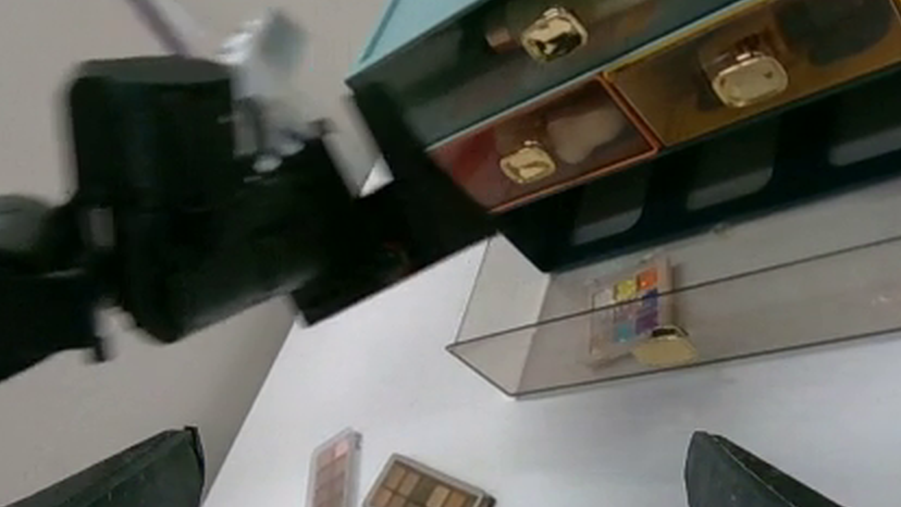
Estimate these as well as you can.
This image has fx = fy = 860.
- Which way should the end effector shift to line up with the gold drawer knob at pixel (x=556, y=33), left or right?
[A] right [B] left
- [A] right
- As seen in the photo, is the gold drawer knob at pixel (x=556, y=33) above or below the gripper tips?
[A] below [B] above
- [B] above
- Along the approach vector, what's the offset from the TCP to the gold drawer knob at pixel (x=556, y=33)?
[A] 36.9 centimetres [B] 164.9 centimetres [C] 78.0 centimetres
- [A] 36.9 centimetres
